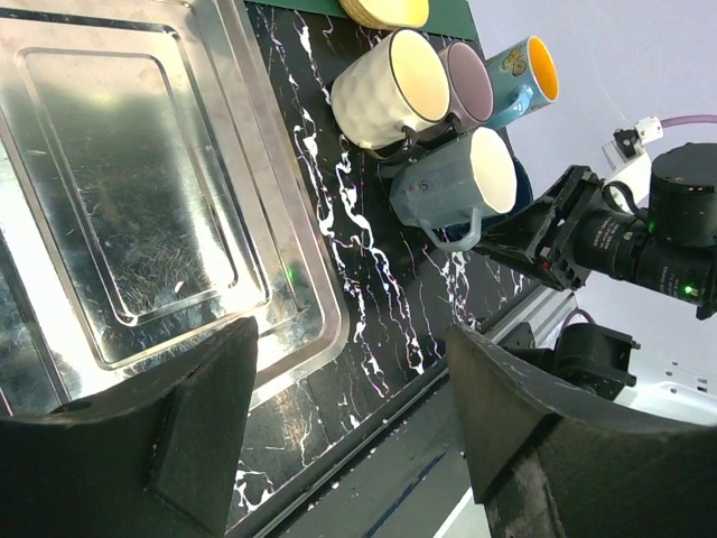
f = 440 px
### In the direction the gripper is pointing, how far off is the handle at (472, 238)?
19.5 centimeters.

### What side-to-side motion aligns the claw with the handle at (472, 238)?
Right: 10.0 centimeters.

### Does the end effector need a leftward or rightward shift to align with the mug at (392, 94)?
Right.

### Distance the end effector must still advance to come level with the mug at (392, 94)?
27.6 centimeters.

